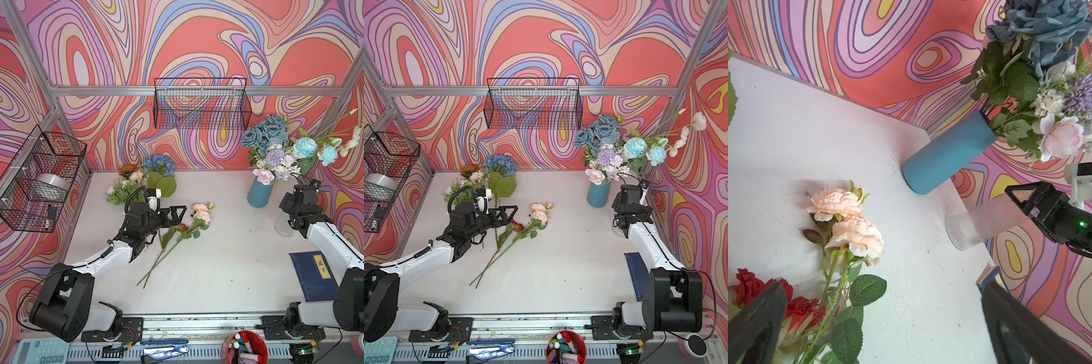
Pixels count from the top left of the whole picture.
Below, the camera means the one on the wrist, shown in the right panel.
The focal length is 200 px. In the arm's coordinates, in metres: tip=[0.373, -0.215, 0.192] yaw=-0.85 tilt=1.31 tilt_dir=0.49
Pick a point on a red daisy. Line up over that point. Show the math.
Red daisy: at (804, 310)
Going straight down, the gripper lands at: (756, 343)
Offset right in the picture ~ 0.013 m
Offset up in the picture ~ 0.016 m
Picture right, in the arm's axes = (cos(yaw), sin(yaw)) = (cos(-0.85), sin(-0.85)) = (0.660, -0.751)
Picture up, in the arm's axes = (-sin(yaw), cos(yaw)) = (0.751, 0.660)
Move = offset right * picture right + offset up * picture up = 0.013 * (0.660, -0.751) + 0.016 * (0.751, 0.660) = (0.021, 0.001) m
Goal = tip + move = (0.373, -0.215) + (0.021, 0.001) = (0.394, -0.214) m
Distance to move = sqrt(0.021**2 + 0.001**2) = 0.021 m
Lined up to begin with (within 0.02 m)? 0.021 >= 0.02, so no
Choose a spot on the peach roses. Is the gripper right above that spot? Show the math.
Peach roses: at (842, 217)
Going straight down, the gripper lands at: (756, 343)
Offset right in the picture ~ 0.042 m
Offset up in the picture ~ 0.120 m
Picture right, in the arm's axes = (cos(yaw), sin(yaw)) = (cos(-0.85), sin(-0.85)) = (0.660, -0.751)
Picture up, in the arm's axes = (-sin(yaw), cos(yaw)) = (0.751, 0.660)
Move = offset right * picture right + offset up * picture up = 0.042 * (0.660, -0.751) + 0.120 * (0.751, 0.660) = (0.118, 0.048) m
Goal = tip + move = (0.373, -0.215) + (0.118, 0.048) = (0.491, -0.167) m
Distance to move = sqrt(0.118**2 + 0.048**2) = 0.127 m
Lined up (within 0.02 m)? 0.127 >= 0.02, so no
